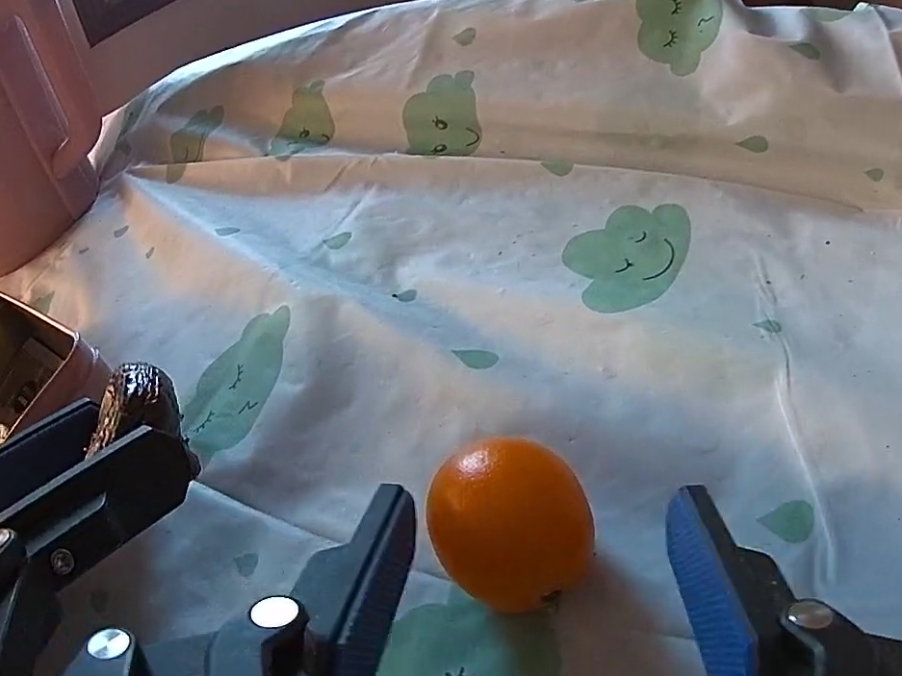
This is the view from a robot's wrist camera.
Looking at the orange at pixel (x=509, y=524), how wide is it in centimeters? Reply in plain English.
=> Around 3.4 cm, I'd say.
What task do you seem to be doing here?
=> Picking up a piece of fruit
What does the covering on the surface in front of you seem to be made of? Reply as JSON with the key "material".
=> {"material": "fabric or soft plastic sheeting"}
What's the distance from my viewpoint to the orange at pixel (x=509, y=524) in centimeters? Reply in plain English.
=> Close to 11.3 cm.
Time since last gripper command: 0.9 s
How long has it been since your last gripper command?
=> It has been 0.9 s since my last gripper command.
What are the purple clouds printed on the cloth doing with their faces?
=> The clouds printed on the cloth are green, not purple, and some of them are smiling.
